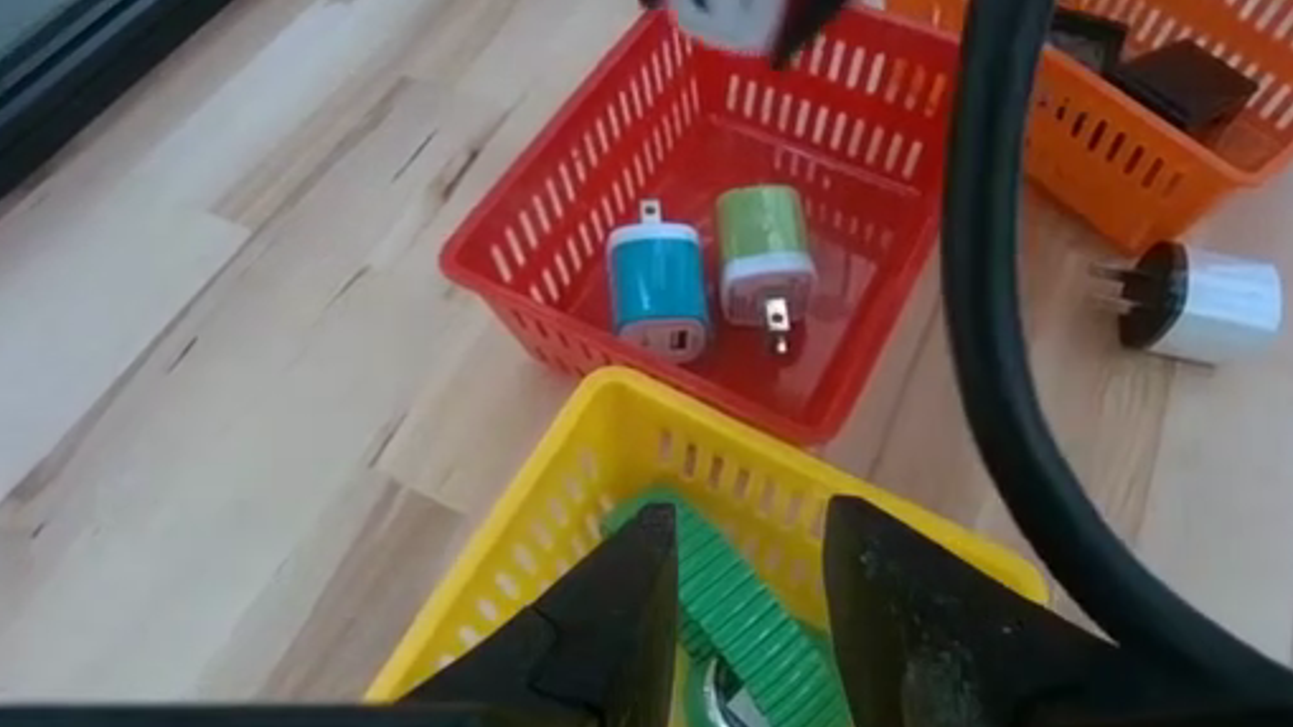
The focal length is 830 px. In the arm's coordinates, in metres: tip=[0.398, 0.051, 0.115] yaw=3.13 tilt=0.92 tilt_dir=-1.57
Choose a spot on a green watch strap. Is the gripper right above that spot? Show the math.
Green watch strap: pixel (755, 629)
Where the gripper would land: (730, 714)
Offset right in the picture ≈ 0.005 m
Offset up in the picture ≈ 0.013 m
Picture right, in the arm's axes = (cos(yaw), sin(yaw)) = (cos(3.13), sin(3.13)) = (-1.000, 0.012)
Picture up, in the arm's axes = (-sin(yaw), cos(yaw)) = (-0.012, -1.000)
Move = offset right × picture right + offset up × picture up = 0.005 × (-1.000, 0.012) + 0.013 × (-0.012, -1.000) = (-0.005, -0.013) m
New position = tip + move = (0.398, 0.051) + (-0.005, -0.013) = (0.393, 0.038) m
Distance to move = √((-0.005)² + (-0.013)²) = 0.014 m
Lined up (within 0.02 m)? 0.014 < 0.02, so yes
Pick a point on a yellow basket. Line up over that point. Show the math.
Yellow basket: pixel (605, 448)
Where the gripper would land: (730, 714)
Offset right in the picture ≈ -0.031 m
Offset up in the picture ≈ 0.057 m
Picture right, in the arm's axes = (cos(yaw), sin(yaw)) = (cos(3.13), sin(3.13)) = (-1.000, 0.012)
Picture up, in the arm's axes = (-sin(yaw), cos(yaw)) = (-0.012, -1.000)
Move = offset right × picture right + offset up × picture up = -0.031 × (-1.000, 0.012) + 0.057 × (-0.012, -1.000) = (0.030, -0.057) m
New position = tip + move = (0.398, 0.051) + (0.030, -0.057) = (0.428, -0.006) m
Distance to move = √(0.030² + (-0.057)²) = 0.064 m
Already lined up (within 0.02 m)? 0.064 ≥ 0.02, so no
